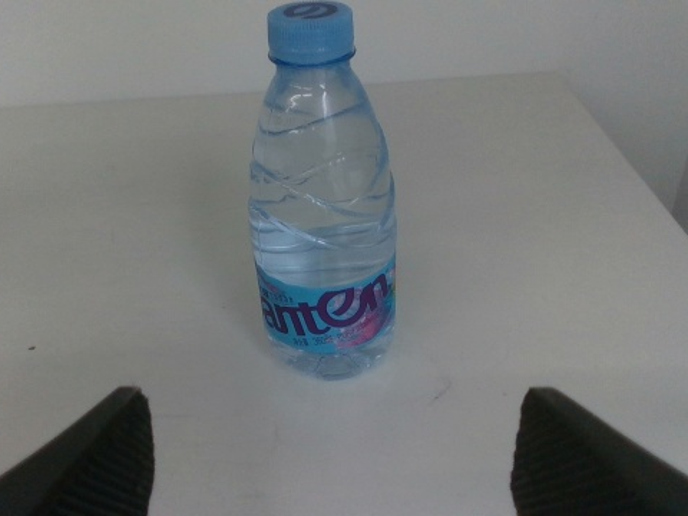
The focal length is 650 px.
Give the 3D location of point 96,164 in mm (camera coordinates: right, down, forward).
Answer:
(-201, -76, 516)

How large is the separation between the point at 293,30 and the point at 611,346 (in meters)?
0.224

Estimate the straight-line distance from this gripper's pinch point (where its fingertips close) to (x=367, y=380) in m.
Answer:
0.206

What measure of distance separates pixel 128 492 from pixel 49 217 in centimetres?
39.6

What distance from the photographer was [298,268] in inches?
10.79

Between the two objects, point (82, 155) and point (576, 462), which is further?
point (82, 155)

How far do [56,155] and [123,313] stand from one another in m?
0.231

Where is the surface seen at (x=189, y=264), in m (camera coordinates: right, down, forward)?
(-0.097, 0.004, 0.402)

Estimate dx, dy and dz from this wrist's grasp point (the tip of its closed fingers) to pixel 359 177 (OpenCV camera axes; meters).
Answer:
(0.007, -0.064, 0.139)

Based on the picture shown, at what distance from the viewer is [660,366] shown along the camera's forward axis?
32.5 cm

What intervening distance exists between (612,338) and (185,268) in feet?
0.802

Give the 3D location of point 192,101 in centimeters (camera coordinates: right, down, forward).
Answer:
(-14.5, -15.0, 61.4)

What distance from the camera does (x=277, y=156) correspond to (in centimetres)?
25.3

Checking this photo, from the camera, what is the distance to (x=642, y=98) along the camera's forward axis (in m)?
0.648

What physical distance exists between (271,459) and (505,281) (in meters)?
0.174

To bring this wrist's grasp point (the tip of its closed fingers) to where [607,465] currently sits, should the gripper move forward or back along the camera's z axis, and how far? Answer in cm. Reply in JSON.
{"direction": "back", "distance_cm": 2.9}

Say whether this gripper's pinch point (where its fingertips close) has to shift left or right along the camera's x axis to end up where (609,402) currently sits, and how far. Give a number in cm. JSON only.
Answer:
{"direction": "right", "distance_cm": 12.3}

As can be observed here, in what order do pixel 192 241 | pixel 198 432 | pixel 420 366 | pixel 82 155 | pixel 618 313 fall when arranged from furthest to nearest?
pixel 82 155 → pixel 192 241 → pixel 618 313 → pixel 420 366 → pixel 198 432

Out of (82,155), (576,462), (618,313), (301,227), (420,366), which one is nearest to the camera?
(576,462)

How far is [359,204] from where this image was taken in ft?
0.862

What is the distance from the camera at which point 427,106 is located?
22.97 inches

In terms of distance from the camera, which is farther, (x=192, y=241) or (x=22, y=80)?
(x=22, y=80)

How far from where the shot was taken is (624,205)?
17.42 inches

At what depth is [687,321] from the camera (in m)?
0.350

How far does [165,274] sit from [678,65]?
518 mm

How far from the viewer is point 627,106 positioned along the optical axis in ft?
2.143

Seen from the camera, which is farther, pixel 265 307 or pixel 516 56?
pixel 516 56
